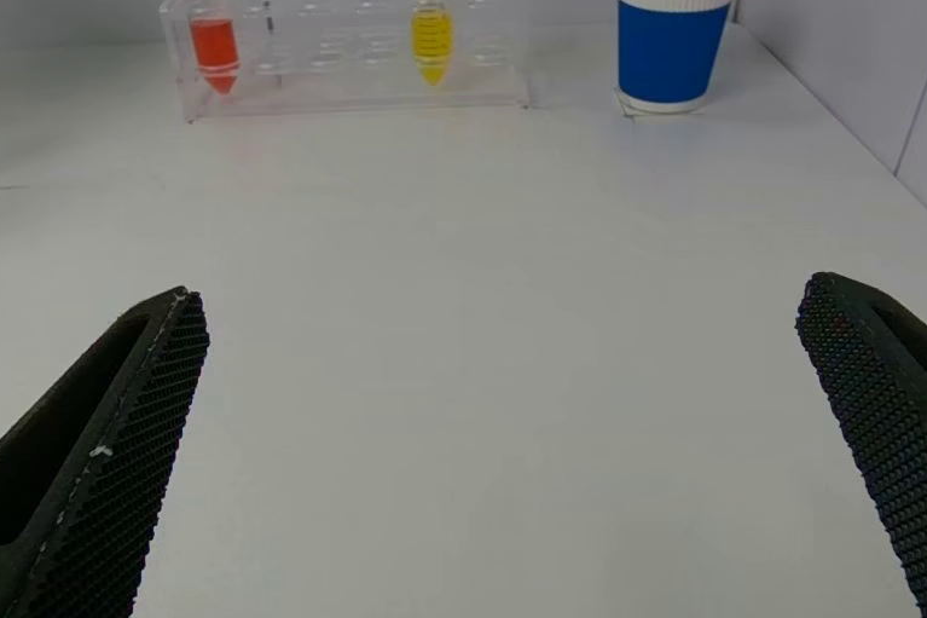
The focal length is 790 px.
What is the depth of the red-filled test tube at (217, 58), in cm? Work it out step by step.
Physical size ~ 4.9 cm
Edges: (209, 17), (225, 94)
Apparent size = sqrt((225 - 209)**2 + (94 - 17)**2) = 79 px
Distance = focal length * physical size / apparent size = 790 * 4.9 / 79 = 49.0 cm
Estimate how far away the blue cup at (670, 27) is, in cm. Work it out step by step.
Physical size ~ 6.3 cm
Edges: (619, 27), (723, 27)
Apparent size = 723 - 619 = 104 px
Distance = focal length * physical size / apparent size = 790 * 6.3 / 104 = 47.9 cm
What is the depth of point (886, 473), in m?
0.098
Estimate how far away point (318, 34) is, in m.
0.600
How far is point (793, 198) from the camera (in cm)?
42.4
